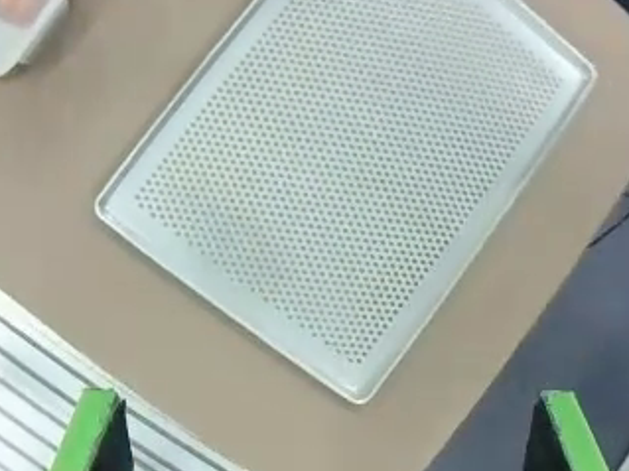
### please estimate depth for the surface at [158, 225]
In centimeters, please. Number only.
62.6

### Please determine how far apart the surface at [488, 81] and the surface at [158, 225] are. In centimeters, please. Number only.
33.8

### Please estimate how far the surface at [160, 113] lies from the surface at [213, 209]. In centimeters, please. Number only.
9.9

### What distance separates the surface at [488, 81] from the camera? In centimeters, please. Number only.
66.2

### What depth does the camera see the surface at [213, 209] at? In centimeters, please. Number only.
63.2

### What's the z-distance of the surface at [255, 99] from the camera? In centimeters, please. Number only.
63.3

